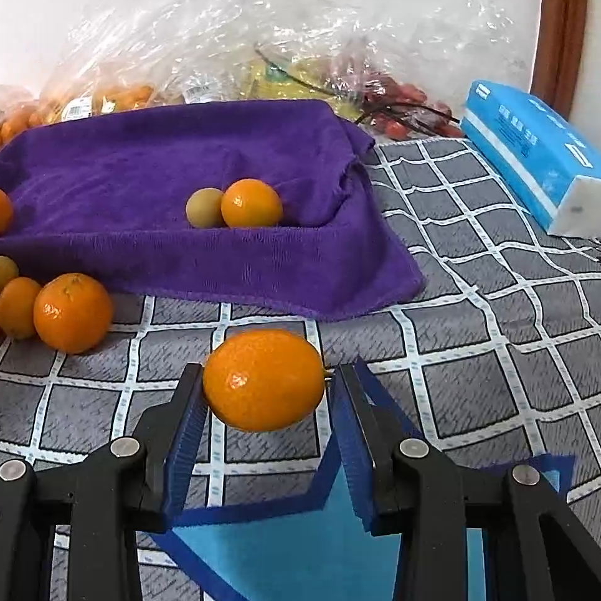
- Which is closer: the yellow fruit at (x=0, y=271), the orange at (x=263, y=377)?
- the orange
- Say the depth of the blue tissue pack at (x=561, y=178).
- roughly 19.7 cm
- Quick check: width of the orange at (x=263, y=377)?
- roughly 3.5 cm
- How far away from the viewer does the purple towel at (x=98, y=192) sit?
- roughly 28.4 cm
